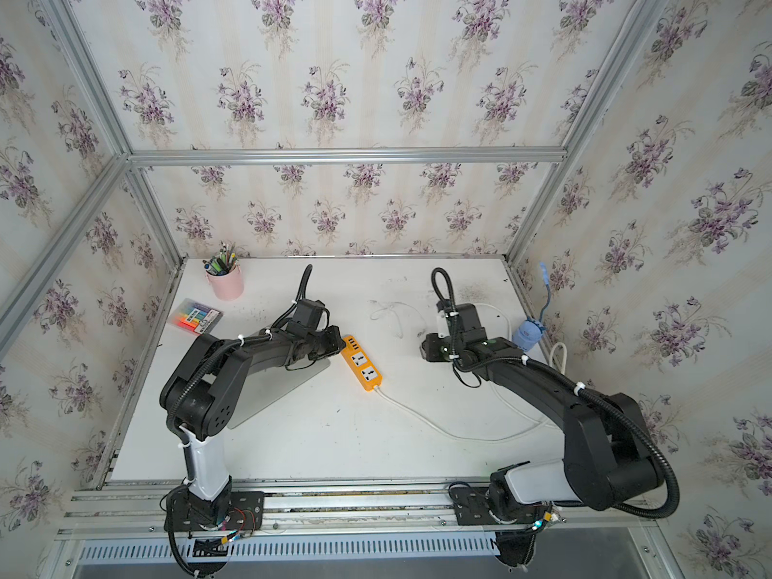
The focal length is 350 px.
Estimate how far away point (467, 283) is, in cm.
115.0
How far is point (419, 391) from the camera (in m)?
0.913
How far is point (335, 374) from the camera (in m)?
0.941
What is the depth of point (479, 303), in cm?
109.8
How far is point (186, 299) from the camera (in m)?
1.082
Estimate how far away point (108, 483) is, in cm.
80.1
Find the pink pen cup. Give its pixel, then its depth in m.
(229, 286), 1.043 m
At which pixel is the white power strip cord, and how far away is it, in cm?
(380, 405), 89.7 cm
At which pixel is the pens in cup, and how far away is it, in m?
(226, 261), 1.049 m
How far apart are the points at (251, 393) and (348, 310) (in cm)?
37.0
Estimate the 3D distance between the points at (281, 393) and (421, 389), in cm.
36.2
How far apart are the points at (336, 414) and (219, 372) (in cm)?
44.7
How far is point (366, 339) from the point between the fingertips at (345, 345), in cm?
7.1
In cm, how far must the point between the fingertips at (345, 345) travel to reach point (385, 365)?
11.9
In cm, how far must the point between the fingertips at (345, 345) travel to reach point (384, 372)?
12.5
